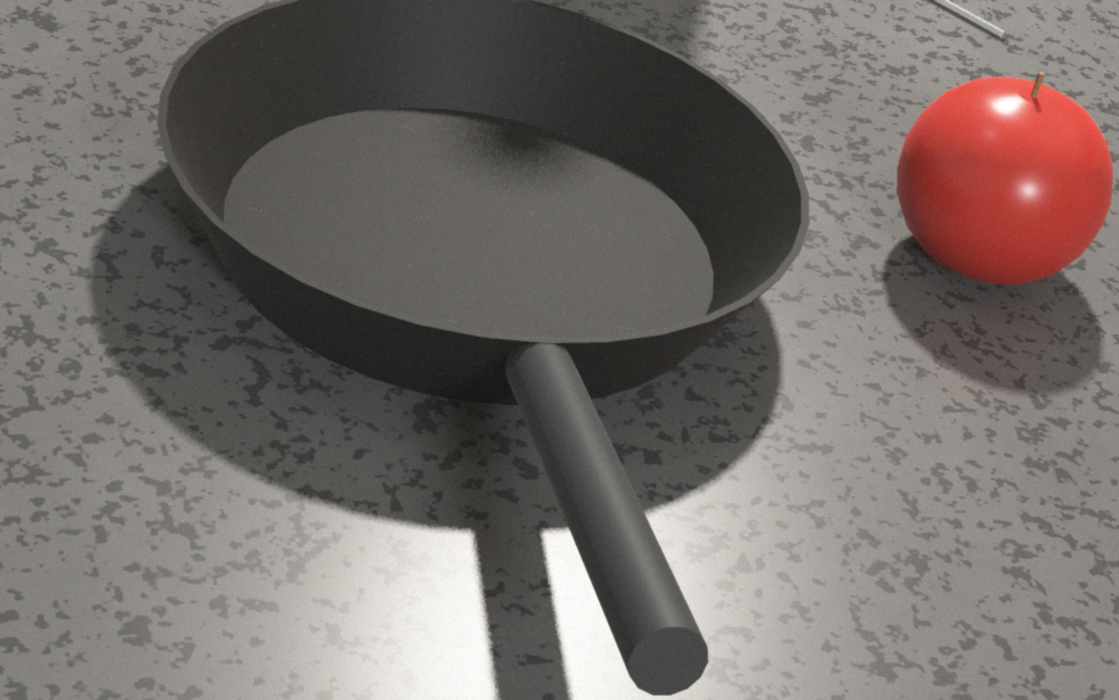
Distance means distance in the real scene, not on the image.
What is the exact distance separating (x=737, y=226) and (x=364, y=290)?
5.91 inches

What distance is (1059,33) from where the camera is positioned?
1093 millimetres

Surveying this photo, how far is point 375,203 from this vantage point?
2.803ft

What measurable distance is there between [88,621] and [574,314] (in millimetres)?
235

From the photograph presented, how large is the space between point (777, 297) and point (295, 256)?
18.5 centimetres

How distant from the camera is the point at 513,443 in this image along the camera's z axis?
75.9 centimetres

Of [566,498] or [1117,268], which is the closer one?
[566,498]

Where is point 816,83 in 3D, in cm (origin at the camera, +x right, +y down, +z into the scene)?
(11.5, -11.9, 100.6)

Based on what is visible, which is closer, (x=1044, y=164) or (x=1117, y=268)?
(x=1044, y=164)

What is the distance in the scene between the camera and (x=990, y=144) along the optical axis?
2.783 feet

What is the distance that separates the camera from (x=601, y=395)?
0.786 metres

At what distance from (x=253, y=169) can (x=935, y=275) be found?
27.1cm

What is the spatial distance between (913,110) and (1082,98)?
94mm

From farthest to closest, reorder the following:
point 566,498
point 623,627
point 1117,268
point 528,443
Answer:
1. point 1117,268
2. point 528,443
3. point 566,498
4. point 623,627

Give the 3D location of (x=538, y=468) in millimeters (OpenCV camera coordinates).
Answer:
(-7, 39, 750)

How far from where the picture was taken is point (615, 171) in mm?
905

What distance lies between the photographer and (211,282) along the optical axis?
801 millimetres

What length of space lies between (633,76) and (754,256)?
0.378 feet

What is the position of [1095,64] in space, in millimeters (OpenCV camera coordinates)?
(255, -136, 1073)

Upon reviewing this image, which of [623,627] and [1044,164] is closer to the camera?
[623,627]

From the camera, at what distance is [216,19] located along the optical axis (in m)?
0.954

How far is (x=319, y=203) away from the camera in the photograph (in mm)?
847

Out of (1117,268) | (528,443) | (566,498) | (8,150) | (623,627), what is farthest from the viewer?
(1117,268)
